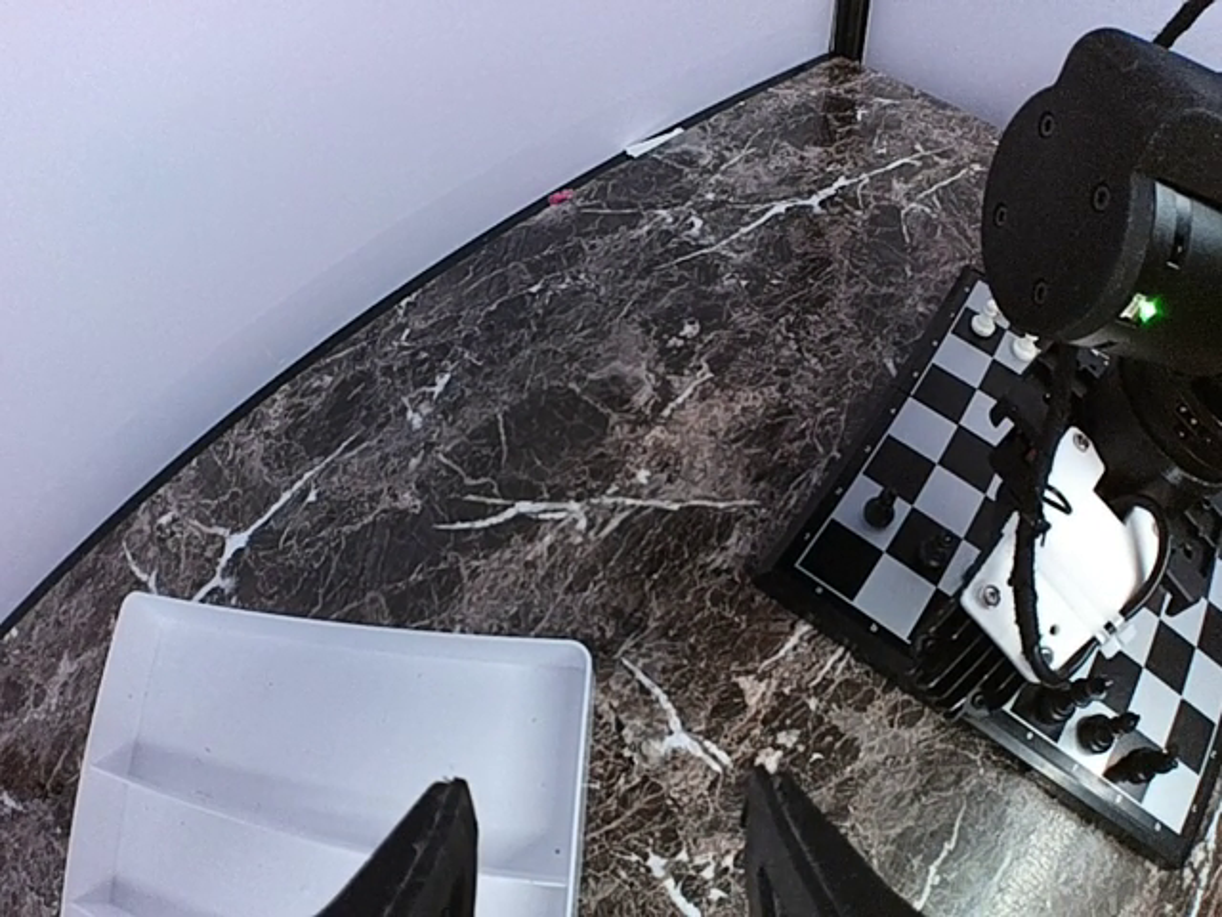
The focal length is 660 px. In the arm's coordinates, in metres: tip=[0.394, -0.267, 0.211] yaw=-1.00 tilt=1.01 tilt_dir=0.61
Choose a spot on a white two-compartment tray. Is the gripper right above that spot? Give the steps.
White two-compartment tray: at (260, 746)
Spot straight below the gripper: (640, 833)
Gap right in the image ≈ -0.191 m
Gap up in the image ≈ 0.031 m
Image right, in the arm's axes = (cos(yaw), sin(yaw)) = (cos(-1.00), sin(-1.00)) = (0.540, -0.841)
Image up, in the arm's axes = (-sin(yaw), cos(yaw)) = (0.841, 0.540)
Move = gap right * image right + gap up * image up = -0.191 * (0.540, -0.841) + 0.031 * (0.841, 0.540) = (-0.077, 0.177) m
Target = tip + move = (0.394, -0.267) + (-0.077, 0.177) = (0.317, -0.090) m
Length of the move = sqrt((-0.077)^2 + 0.177^2) = 0.193 m
Lined up (within 0.02 m)? 0.193 >= 0.02, so no
